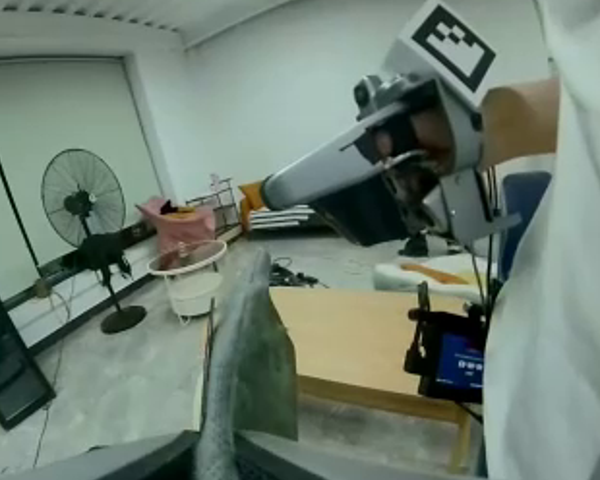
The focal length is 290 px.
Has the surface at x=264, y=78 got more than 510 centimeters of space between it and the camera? no
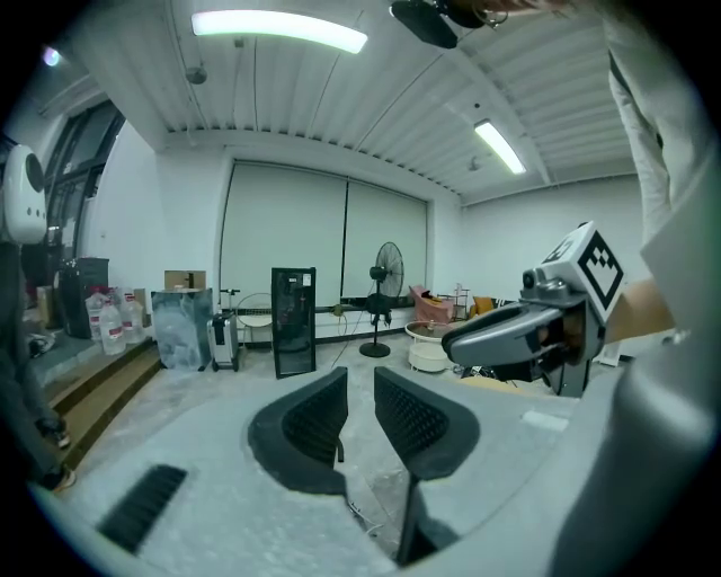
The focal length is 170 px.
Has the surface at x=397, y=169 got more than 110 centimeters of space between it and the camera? yes
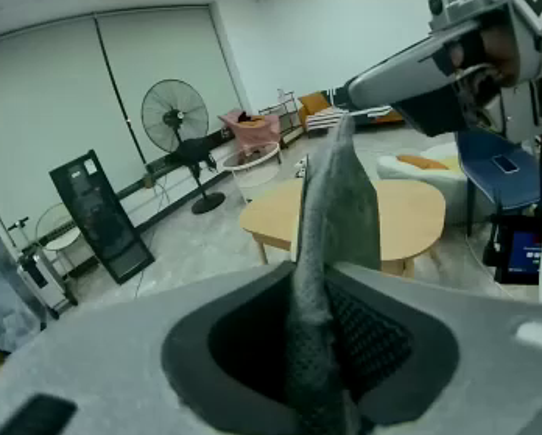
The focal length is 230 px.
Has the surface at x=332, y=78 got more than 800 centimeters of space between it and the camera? no
